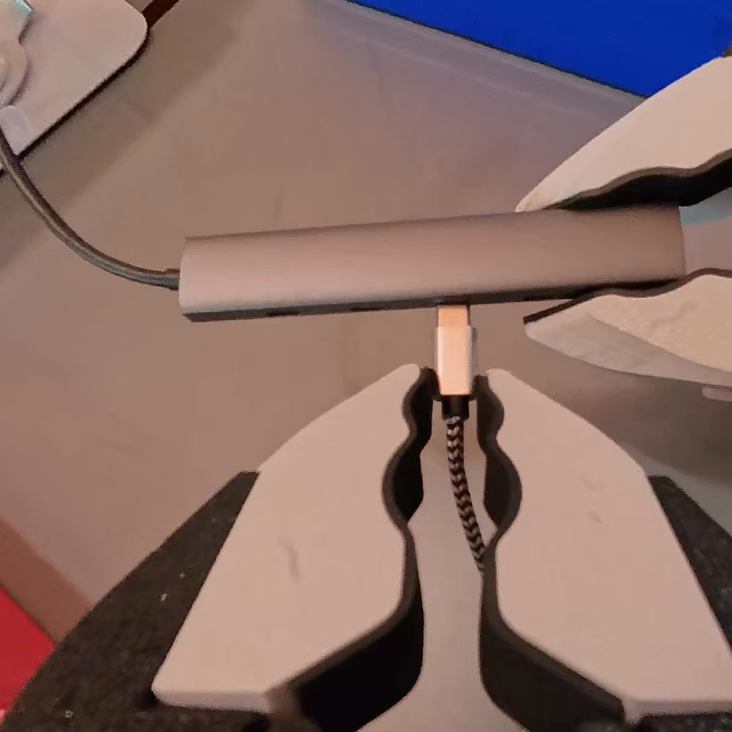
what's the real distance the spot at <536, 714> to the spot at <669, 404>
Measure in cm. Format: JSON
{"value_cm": 17.2}

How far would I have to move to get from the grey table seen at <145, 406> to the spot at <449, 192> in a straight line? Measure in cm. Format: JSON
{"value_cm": 17.7}

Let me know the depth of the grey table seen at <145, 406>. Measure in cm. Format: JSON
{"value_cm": 29.6}

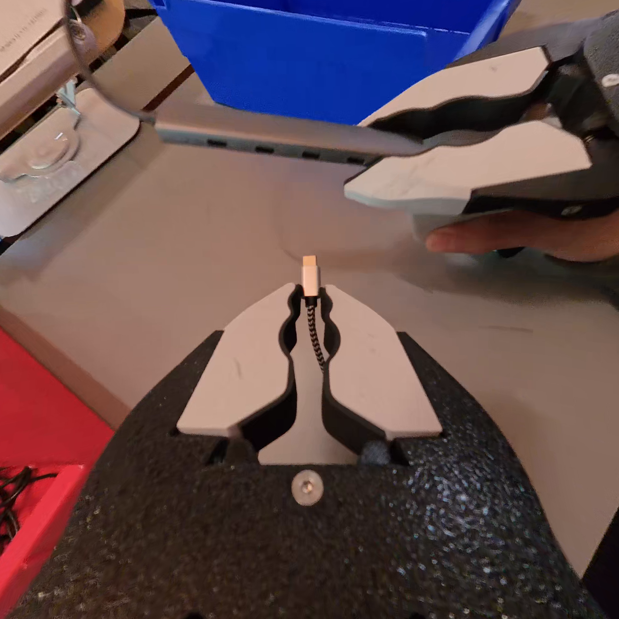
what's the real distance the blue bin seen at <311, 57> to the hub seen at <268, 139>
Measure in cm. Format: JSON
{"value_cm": 15.5}

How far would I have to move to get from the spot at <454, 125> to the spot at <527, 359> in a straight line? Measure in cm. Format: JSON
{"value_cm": 16.0}

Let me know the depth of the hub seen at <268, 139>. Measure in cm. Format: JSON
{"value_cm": 11.6}

